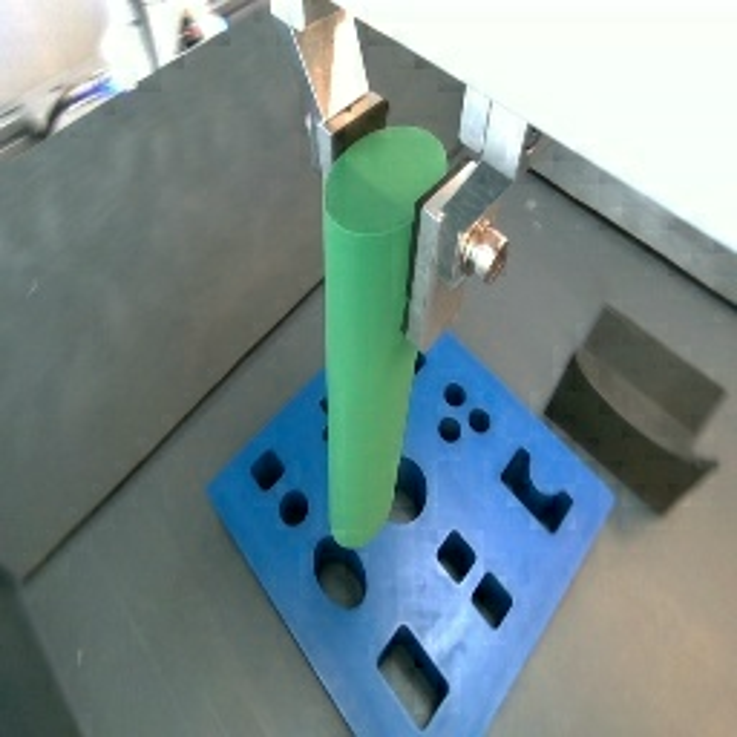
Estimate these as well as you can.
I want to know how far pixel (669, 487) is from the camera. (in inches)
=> Approx. 14.8 in.
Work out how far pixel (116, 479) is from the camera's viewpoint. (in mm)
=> Approx. 404 mm.
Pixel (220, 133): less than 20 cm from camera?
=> No.
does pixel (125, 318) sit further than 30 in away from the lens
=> No.
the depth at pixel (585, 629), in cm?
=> Approx. 35.7 cm.
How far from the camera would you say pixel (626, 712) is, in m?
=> Approx. 0.332 m.
